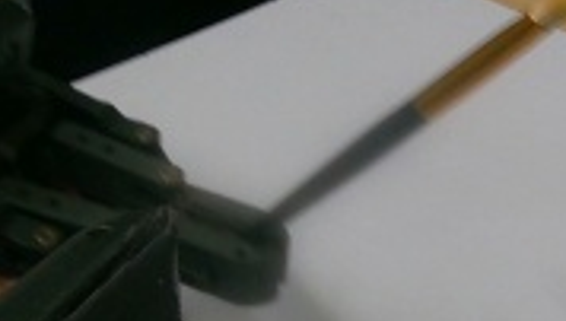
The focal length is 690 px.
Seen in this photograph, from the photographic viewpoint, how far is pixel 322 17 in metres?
0.59

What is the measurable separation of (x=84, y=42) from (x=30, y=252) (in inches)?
31.35

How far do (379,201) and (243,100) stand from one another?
0.15 m

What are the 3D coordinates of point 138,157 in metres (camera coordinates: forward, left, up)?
(0.241, 0.047, 0.001)

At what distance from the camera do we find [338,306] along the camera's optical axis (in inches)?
13.49

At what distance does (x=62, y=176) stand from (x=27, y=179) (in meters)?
0.01

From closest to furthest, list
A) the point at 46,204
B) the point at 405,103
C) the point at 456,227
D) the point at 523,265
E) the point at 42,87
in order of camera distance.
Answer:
the point at 46,204 → the point at 42,87 → the point at 523,265 → the point at 456,227 → the point at 405,103

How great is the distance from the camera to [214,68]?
55.3cm

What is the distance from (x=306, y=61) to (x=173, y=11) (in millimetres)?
559

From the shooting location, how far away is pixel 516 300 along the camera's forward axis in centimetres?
32.3

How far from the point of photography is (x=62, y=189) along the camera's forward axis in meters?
0.25

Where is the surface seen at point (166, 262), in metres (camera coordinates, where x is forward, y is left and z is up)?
(0.090, 0.014, -0.013)

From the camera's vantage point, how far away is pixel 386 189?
15.99 inches

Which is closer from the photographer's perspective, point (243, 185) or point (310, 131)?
point (243, 185)

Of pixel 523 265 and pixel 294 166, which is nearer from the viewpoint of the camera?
pixel 523 265

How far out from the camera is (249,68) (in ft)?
1.79

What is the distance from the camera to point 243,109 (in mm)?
500

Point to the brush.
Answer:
(405,125)
